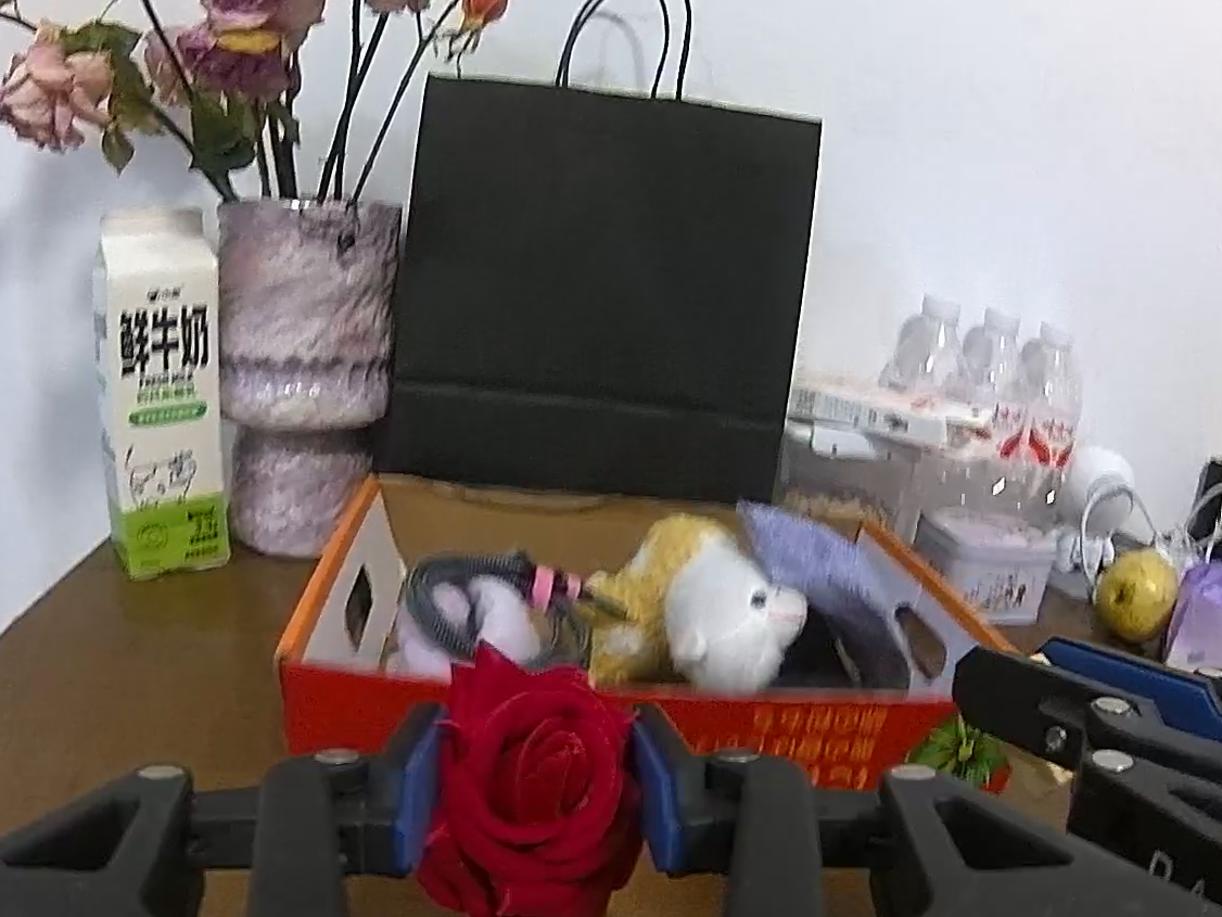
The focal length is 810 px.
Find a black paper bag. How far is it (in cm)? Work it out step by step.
Position in the image: (609, 277)
Endpoints: (398, 269), (798, 323)
Size in pixels = √((798 - 398)² + (323 - 269)²) = 404 px
True size ≈ 25.3 cm
Distance from the camera = focal length × true size / size in pixels = 810 × 25.3 / 404 = 50.7 cm
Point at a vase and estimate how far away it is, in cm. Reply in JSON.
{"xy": [306, 365], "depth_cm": 48.3}
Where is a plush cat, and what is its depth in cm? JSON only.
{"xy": [717, 614], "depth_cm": 34.6}
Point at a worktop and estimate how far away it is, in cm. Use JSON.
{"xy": [110, 647], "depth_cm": 40.4}
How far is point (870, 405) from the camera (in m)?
0.503
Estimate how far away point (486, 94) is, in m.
0.450
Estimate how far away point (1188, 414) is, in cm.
62.1
